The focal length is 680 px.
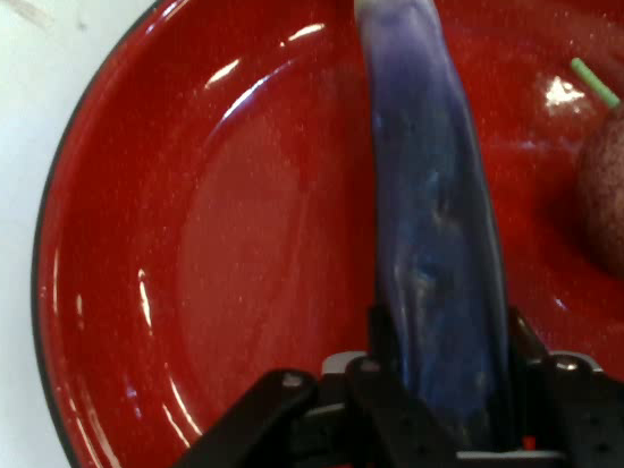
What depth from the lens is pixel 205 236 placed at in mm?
243

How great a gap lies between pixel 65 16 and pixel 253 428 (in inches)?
8.64

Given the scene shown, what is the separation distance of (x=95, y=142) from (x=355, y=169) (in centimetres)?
8.9

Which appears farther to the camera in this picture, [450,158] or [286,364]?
[286,364]

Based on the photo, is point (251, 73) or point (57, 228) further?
point (251, 73)

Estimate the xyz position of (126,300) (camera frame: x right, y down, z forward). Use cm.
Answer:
(-6.2, 2.2, 23.1)

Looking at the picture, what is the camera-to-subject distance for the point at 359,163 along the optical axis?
246mm

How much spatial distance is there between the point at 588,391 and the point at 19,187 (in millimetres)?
216

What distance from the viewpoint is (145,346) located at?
230 mm

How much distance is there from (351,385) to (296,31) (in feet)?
0.542

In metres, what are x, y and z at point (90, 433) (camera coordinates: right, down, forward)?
(-0.063, 0.057, 0.200)

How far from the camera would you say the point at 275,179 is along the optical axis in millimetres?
247

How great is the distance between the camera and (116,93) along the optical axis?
22.6cm

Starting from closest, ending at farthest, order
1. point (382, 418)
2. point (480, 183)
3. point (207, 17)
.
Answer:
point (382, 418) → point (480, 183) → point (207, 17)

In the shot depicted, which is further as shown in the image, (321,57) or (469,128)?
(321,57)

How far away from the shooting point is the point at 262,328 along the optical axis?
0.234 metres

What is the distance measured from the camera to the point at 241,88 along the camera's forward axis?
9.97 inches

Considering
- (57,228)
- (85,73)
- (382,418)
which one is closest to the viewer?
(382,418)

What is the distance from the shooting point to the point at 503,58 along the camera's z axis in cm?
25.0

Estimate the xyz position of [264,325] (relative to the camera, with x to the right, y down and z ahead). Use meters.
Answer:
(-0.016, 0.031, 0.234)

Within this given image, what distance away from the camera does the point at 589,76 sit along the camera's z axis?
0.202 metres

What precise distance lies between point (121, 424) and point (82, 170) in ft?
0.264

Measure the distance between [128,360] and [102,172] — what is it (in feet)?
0.204
